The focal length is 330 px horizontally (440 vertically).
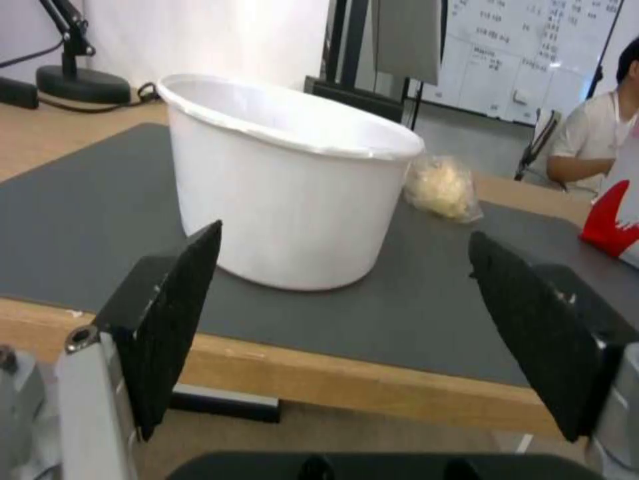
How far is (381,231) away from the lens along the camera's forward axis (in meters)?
0.277

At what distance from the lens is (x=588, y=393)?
0.077m

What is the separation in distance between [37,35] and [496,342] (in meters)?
0.945

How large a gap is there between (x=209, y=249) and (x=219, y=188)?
0.375 feet

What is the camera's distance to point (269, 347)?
20.7 cm

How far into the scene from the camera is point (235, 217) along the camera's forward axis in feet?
0.756

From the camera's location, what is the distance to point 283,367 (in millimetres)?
201

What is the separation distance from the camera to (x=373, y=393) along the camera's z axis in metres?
0.209

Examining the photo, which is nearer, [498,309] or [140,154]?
[498,309]

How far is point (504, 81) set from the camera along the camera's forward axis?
2.837 meters

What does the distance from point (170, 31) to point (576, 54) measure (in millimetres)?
3401

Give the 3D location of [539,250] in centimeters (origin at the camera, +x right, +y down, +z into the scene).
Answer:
(30.9, 1.2, 45.1)

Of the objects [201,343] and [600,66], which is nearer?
[201,343]

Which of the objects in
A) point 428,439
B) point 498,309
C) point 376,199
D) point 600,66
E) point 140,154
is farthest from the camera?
point 600,66

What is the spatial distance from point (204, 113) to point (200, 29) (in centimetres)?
64.9

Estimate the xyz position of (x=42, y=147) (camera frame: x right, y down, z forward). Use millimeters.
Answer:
(-325, -81, 377)

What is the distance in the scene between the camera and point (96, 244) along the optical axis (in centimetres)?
25.1

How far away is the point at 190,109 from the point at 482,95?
3.188 meters

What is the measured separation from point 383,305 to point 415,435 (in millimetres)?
1131

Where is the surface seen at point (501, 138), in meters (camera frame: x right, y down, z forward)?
(1.760, -0.730, 3.107)

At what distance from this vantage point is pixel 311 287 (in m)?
0.261

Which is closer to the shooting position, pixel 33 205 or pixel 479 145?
pixel 33 205

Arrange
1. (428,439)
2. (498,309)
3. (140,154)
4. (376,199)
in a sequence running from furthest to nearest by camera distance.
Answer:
(428,439)
(140,154)
(376,199)
(498,309)
